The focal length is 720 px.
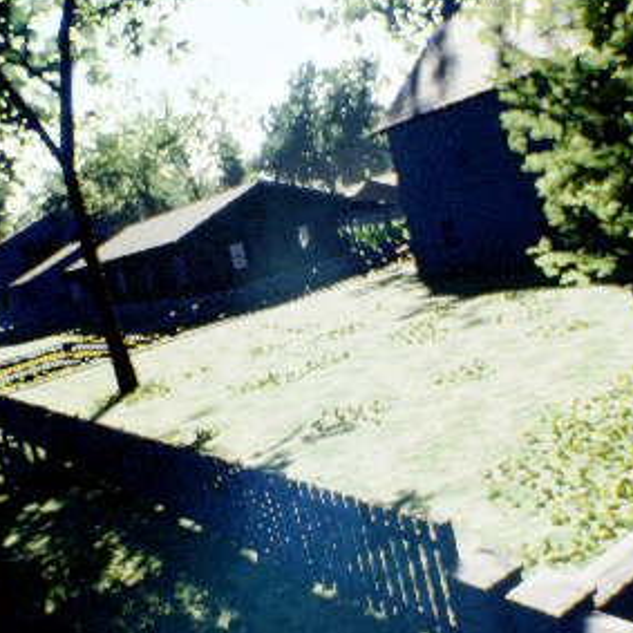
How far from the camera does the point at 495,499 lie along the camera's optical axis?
28.9 ft

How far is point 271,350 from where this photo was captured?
23916mm

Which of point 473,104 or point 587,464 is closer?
point 587,464

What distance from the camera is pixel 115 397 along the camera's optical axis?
72.7 feet

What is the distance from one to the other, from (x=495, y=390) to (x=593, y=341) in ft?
10.5

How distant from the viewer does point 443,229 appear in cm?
3520

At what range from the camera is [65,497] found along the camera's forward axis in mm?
13107

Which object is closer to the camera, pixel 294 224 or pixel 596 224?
pixel 596 224

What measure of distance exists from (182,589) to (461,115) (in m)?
25.5

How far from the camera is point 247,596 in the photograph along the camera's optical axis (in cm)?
784

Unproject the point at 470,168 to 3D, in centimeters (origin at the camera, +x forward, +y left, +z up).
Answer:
(3014, -632, 596)

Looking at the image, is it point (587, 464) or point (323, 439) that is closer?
point (587, 464)

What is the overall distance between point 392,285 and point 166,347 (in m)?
10.8

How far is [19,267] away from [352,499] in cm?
6683

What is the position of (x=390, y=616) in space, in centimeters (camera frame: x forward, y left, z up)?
(667, -70, -288)

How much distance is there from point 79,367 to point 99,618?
24.8m

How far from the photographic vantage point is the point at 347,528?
6850mm

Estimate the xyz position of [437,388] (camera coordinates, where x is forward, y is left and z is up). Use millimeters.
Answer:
(14493, -2434, -1500)

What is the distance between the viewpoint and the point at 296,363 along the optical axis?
67.6ft

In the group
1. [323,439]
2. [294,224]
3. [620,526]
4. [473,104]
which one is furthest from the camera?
[294,224]

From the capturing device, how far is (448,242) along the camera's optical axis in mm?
35351

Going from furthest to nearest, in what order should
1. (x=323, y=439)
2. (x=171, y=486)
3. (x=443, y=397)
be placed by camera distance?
(x=443, y=397) > (x=323, y=439) > (x=171, y=486)

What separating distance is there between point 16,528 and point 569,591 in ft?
33.1
